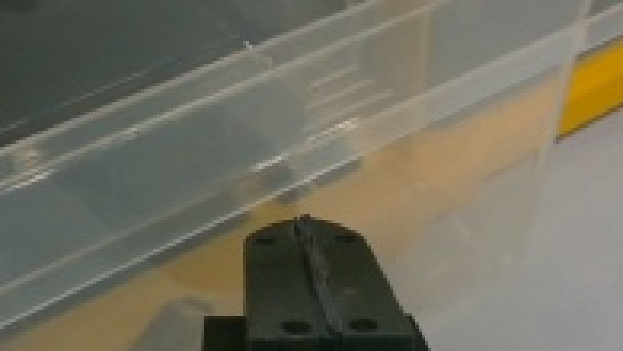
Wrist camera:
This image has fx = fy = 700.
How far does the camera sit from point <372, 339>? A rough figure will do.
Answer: 3 inches
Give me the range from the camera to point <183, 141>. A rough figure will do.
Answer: 3 inches
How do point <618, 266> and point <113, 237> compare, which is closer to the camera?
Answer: Point <113, 237>
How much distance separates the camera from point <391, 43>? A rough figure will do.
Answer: 3 inches
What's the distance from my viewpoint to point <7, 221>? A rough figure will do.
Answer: 3 inches
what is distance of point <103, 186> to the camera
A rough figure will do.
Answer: 3 inches
